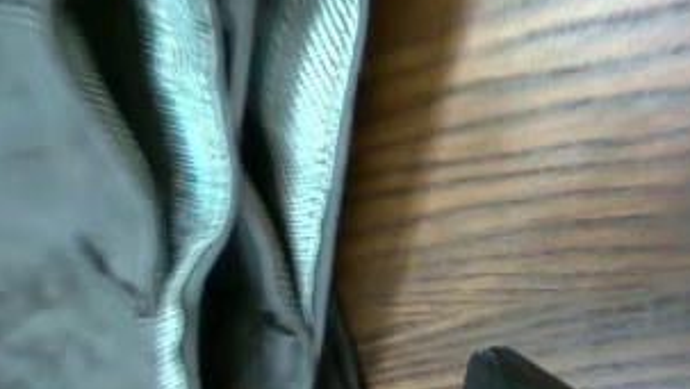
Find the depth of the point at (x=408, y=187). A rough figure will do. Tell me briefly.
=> 21 cm from the camera.
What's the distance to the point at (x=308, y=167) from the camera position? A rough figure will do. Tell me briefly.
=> It's roughly 17 cm from the lens.
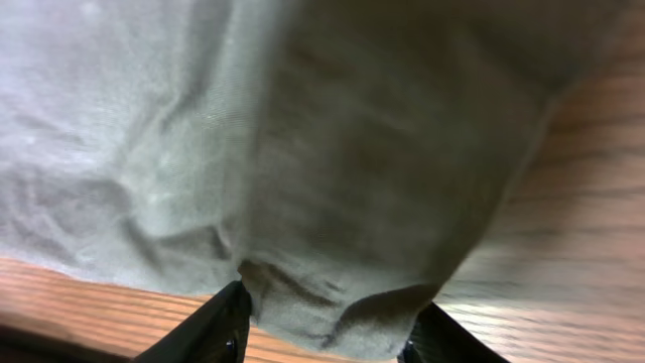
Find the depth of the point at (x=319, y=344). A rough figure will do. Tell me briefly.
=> 10 cm from the camera.
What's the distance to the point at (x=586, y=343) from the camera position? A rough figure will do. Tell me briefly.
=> It's roughly 9 cm from the lens.
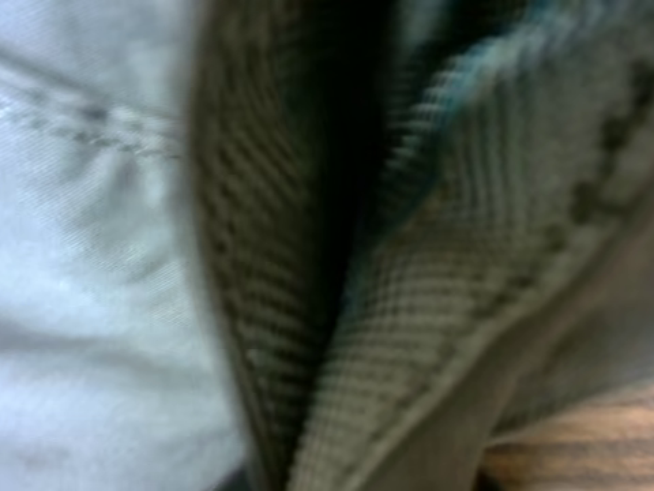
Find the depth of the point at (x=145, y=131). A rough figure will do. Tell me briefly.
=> 12 cm from the camera.
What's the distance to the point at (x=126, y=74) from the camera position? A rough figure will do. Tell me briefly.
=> It's roughly 12 cm from the lens.
